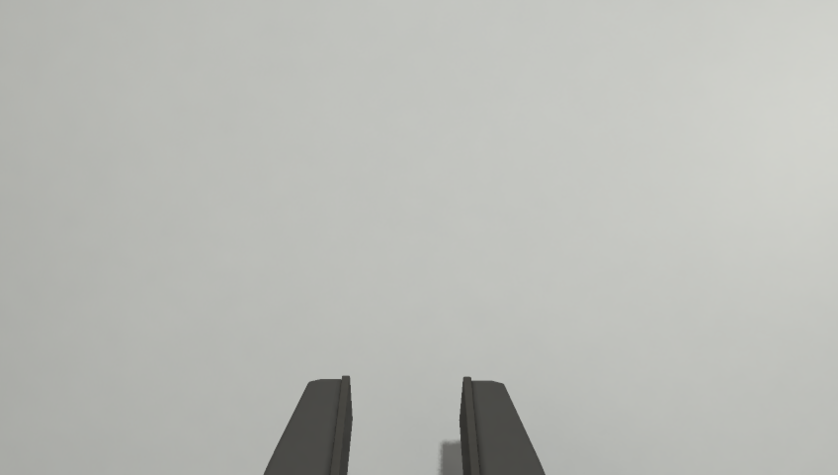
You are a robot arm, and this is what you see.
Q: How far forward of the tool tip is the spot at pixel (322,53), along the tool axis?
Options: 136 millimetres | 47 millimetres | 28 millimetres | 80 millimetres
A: 80 millimetres
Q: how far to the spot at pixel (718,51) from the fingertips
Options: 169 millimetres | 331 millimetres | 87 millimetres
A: 87 millimetres
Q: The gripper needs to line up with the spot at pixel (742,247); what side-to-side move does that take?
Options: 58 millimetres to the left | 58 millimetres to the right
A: 58 millimetres to the right
